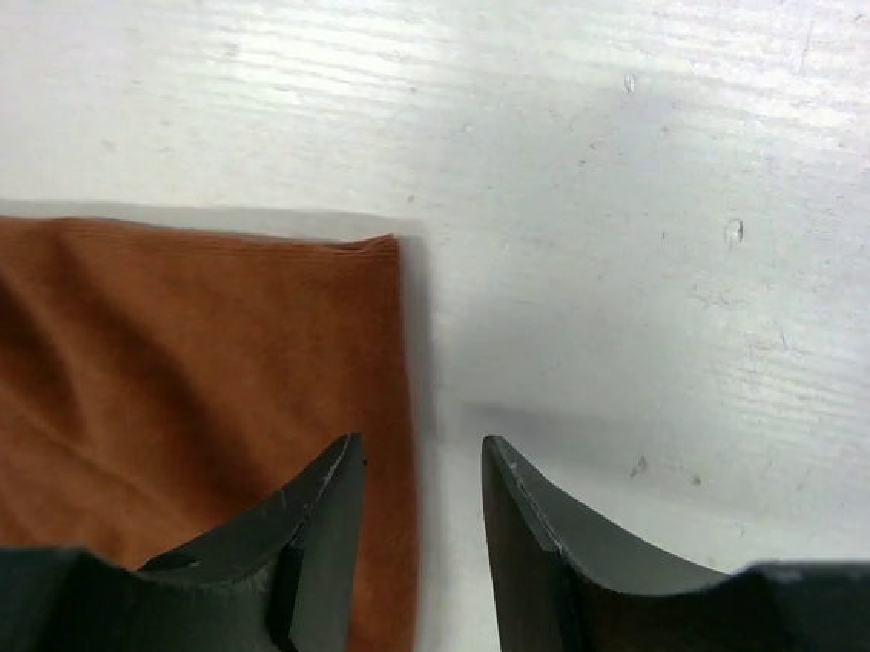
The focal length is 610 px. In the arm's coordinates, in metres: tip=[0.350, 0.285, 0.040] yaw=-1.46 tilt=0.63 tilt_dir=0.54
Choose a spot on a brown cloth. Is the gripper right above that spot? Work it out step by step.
Brown cloth: pixel (132, 379)
Spot straight below the gripper: (450, 411)
Error right in the picture ≈ -0.097 m
Error up in the picture ≈ 0.007 m
Picture right, in the arm's axes = (cos(yaw), sin(yaw)) = (cos(-1.46), sin(-1.46)) = (0.111, -0.994)
Picture up, in the arm's axes = (-sin(yaw), cos(yaw)) = (0.994, 0.111)
Move = error right × picture right + error up × picture up = -0.097 × (0.111, -0.994) + 0.007 × (0.994, 0.111) = (-0.004, 0.097) m
New position = tip + move = (0.350, 0.285) + (-0.004, 0.097) = (0.346, 0.382) m
Length of the move = √((-0.004)² + 0.097²) = 0.097 m
Lined up (within 0.02 m)? 0.097 ≥ 0.02, so no
